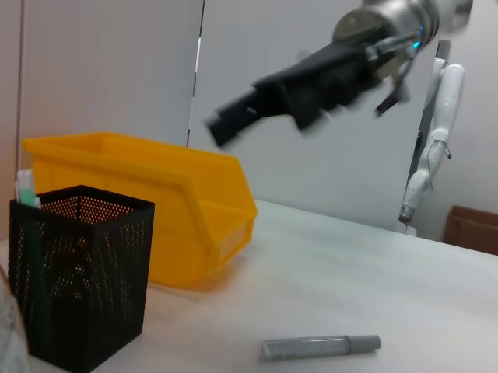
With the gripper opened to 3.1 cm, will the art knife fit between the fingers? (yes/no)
yes

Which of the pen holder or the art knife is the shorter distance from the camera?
the pen holder

